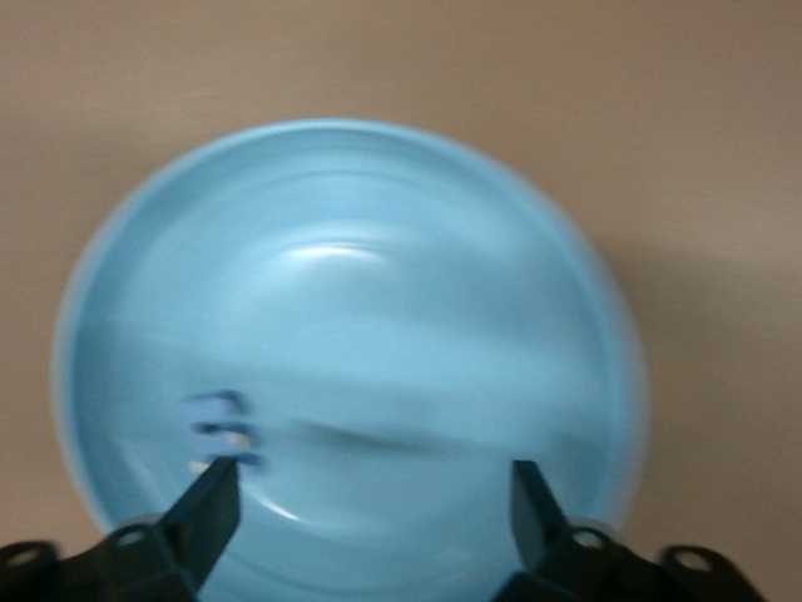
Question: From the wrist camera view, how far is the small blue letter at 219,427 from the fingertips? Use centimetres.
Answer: 6.8

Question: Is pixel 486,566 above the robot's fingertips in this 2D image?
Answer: no

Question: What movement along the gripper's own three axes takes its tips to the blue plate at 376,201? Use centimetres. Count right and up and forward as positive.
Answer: (0.0, 9.8, 1.5)

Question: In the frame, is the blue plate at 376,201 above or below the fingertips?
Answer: above

